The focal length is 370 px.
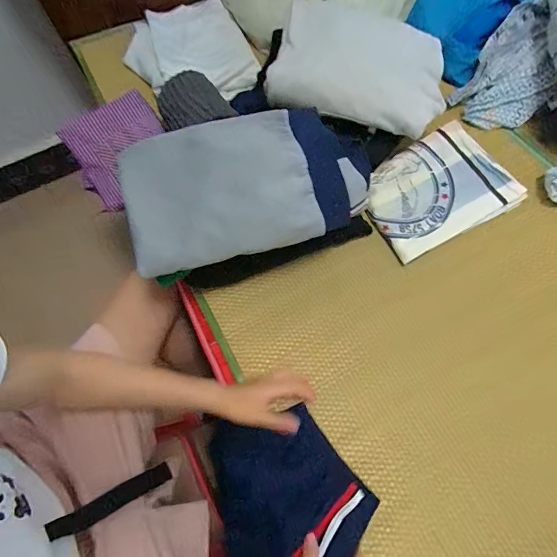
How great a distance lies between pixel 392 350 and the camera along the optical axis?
600 mm

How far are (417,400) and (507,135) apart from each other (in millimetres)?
592

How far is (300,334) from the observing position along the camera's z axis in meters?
0.62

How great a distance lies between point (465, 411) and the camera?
22.10 inches

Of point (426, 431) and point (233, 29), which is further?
point (233, 29)

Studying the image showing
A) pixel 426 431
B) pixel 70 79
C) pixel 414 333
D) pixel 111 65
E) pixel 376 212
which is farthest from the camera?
pixel 111 65

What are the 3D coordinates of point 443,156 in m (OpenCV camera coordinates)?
(0.326, -0.240, 0.714)

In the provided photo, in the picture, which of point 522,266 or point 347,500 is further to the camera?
point 522,266

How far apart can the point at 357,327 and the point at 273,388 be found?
18.5 cm

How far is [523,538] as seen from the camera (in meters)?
0.49

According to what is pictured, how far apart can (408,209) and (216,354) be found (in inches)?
17.29

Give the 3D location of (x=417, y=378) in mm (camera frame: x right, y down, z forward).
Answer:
(220, 158, 578)

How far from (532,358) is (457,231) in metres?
0.24

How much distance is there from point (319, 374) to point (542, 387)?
0.34 m

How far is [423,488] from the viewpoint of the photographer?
1.716 ft

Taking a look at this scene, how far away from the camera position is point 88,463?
1.645ft

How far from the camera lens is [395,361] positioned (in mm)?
593

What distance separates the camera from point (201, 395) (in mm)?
497

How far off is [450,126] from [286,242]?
0.47 meters

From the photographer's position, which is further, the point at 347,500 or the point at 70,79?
the point at 70,79

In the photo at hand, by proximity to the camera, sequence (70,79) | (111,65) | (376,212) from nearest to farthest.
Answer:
(376,212) < (70,79) < (111,65)

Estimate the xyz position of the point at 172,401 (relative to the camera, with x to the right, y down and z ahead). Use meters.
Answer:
(-0.139, 0.163, 0.489)

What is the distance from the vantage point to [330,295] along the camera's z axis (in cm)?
64.3
